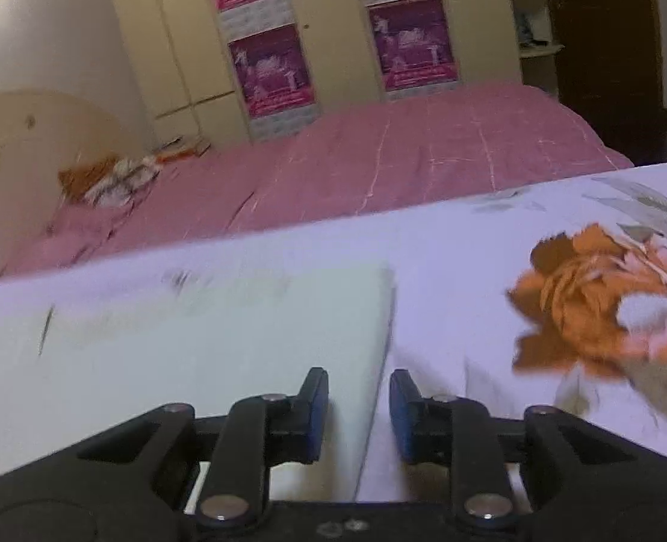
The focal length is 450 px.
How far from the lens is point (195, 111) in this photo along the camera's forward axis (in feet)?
7.697

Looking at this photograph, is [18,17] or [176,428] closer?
[176,428]

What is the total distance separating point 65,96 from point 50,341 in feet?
6.180

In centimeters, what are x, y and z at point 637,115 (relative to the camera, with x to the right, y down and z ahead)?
(204.4, -106.6, 239.3)

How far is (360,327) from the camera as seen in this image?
21.6 centimetres

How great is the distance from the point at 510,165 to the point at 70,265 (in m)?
1.284

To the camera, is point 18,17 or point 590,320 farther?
point 18,17

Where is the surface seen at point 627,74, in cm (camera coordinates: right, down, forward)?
(191.8, -131.0, 228.3)

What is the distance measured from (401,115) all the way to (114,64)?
164.3 cm

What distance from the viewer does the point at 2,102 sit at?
128.8cm

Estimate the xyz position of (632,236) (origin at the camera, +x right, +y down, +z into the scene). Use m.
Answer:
(0.169, -0.020, 0.213)

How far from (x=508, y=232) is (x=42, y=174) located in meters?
1.837

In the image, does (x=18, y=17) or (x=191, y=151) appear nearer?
(x=18, y=17)

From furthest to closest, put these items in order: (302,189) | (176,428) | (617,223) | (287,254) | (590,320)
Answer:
(302,189) > (287,254) > (617,223) > (590,320) > (176,428)

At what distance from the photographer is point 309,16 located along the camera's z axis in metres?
2.019

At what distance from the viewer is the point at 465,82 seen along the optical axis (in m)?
2.122

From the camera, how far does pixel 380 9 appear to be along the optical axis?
1.964m

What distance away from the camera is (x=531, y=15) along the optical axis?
86.29 inches

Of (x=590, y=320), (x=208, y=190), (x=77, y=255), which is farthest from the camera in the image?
(x=208, y=190)

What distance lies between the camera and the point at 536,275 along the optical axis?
8.46 inches

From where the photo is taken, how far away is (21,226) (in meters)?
1.389

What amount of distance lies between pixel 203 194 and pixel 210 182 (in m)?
0.133

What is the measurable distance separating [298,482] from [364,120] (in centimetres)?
158.3
